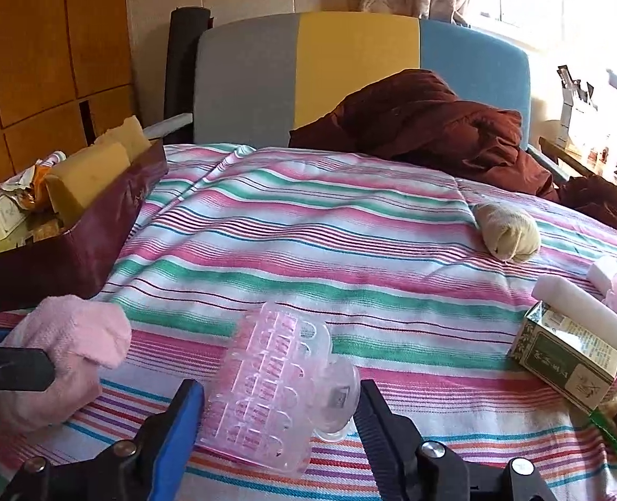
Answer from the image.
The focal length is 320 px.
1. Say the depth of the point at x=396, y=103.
46.0 centimetres
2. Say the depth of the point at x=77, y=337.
10.7 centimetres
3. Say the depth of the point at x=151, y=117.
137.9 centimetres
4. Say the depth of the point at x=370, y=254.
25.3 centimetres
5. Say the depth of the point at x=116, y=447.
6.2 centimetres
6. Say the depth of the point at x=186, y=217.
27.8 centimetres
